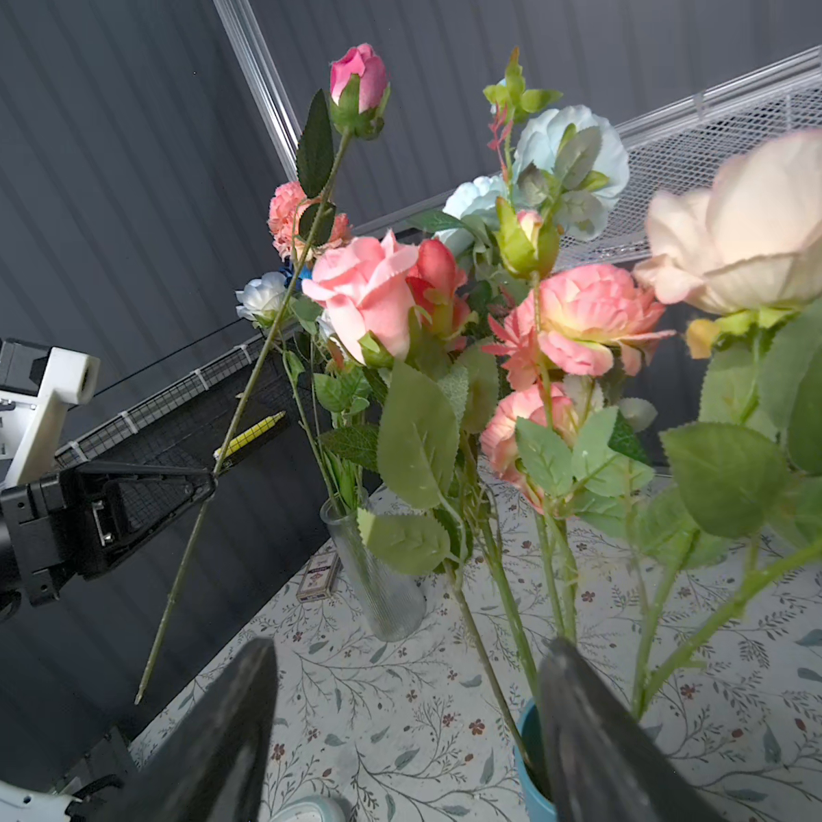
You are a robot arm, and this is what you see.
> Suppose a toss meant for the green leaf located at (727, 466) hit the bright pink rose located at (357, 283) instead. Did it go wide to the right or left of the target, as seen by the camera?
left
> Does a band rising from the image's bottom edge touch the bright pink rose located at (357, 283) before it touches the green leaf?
no
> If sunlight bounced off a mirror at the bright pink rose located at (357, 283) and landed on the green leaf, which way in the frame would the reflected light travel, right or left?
right
